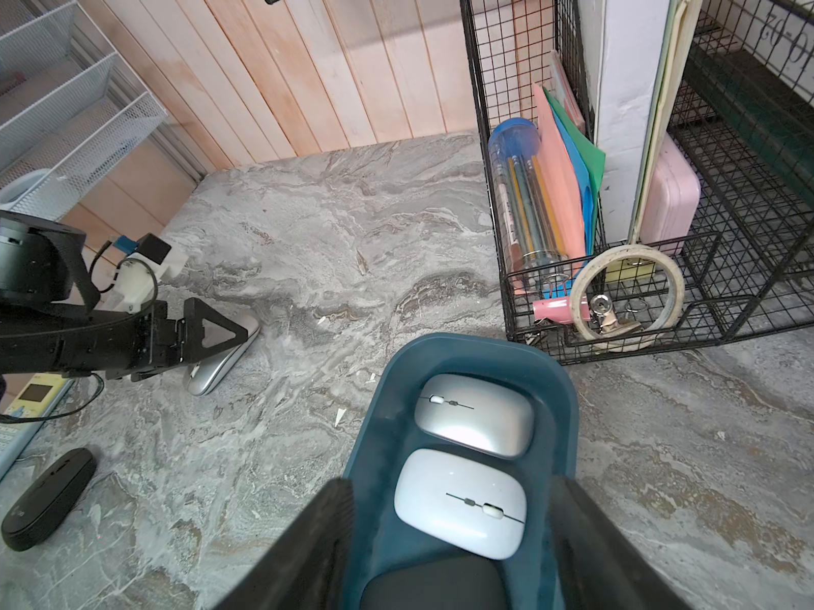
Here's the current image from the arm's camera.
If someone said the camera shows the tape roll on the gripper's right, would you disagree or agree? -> agree
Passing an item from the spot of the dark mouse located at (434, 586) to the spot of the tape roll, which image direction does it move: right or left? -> right
